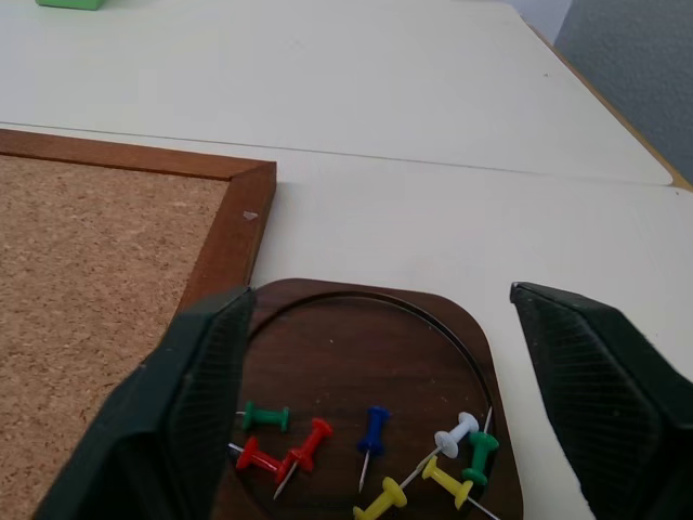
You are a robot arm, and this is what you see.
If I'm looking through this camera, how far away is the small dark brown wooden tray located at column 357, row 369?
14.4 centimeters

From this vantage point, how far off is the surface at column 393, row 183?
23.6 centimeters

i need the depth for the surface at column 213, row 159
21.5 centimeters

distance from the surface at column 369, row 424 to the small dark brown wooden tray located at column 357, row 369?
1.9 centimeters

